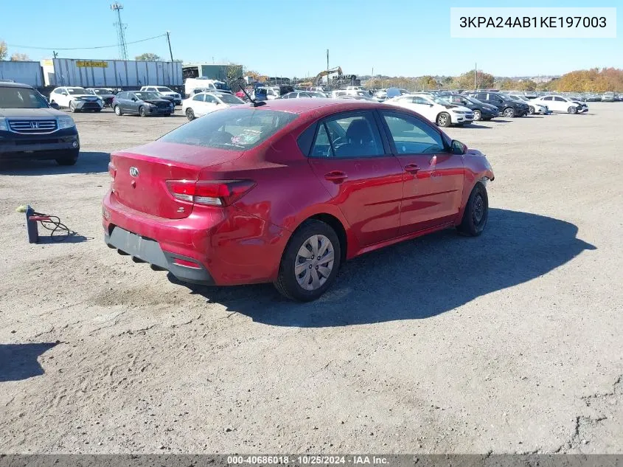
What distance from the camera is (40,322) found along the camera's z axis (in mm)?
4188

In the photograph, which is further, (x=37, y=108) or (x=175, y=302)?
(x=37, y=108)

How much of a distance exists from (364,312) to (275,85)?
209 feet

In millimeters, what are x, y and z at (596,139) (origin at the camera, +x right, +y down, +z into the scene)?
(10850, -3598, 21078)

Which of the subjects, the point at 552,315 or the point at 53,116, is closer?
the point at 552,315

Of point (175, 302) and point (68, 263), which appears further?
point (68, 263)

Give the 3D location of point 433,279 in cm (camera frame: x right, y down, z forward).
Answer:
(117, 44, 529)

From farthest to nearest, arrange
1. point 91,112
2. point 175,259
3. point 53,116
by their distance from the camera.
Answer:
point 91,112, point 53,116, point 175,259

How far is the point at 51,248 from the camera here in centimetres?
598

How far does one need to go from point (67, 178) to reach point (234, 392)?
844 cm

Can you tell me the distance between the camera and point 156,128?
79.3 ft

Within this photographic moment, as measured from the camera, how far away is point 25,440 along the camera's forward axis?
287cm

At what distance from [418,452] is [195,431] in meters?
1.18

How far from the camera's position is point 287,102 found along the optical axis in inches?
208

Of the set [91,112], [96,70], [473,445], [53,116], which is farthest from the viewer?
[96,70]

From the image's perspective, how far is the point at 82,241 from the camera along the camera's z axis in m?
6.23

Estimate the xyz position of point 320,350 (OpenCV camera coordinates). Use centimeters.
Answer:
(6, 82, 388)

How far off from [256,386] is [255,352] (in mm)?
429

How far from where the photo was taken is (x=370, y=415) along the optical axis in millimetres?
3141

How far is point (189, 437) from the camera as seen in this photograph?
294 centimetres

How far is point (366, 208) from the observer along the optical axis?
499 centimetres

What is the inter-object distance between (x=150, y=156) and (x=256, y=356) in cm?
178

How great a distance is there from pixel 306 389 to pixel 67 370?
1.53 meters
